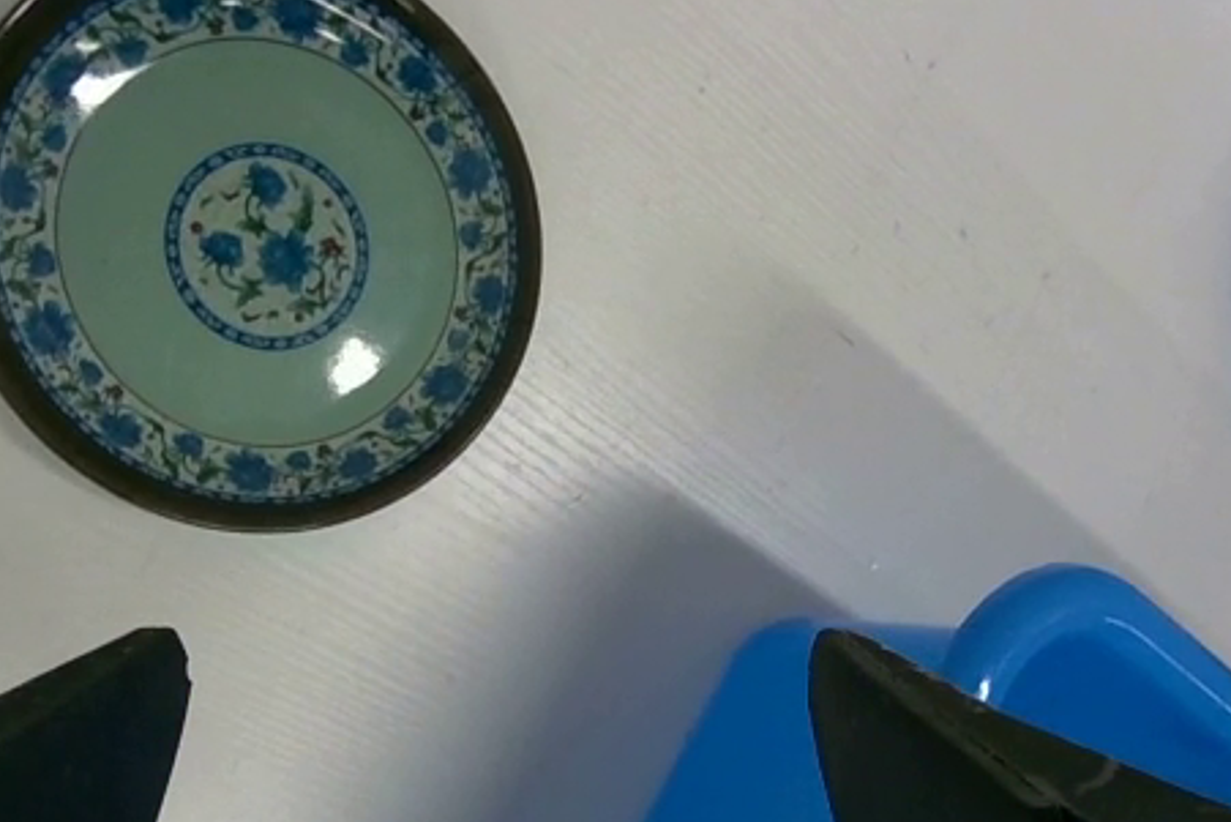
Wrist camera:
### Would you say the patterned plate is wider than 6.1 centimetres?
yes

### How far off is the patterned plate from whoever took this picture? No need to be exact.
28 centimetres

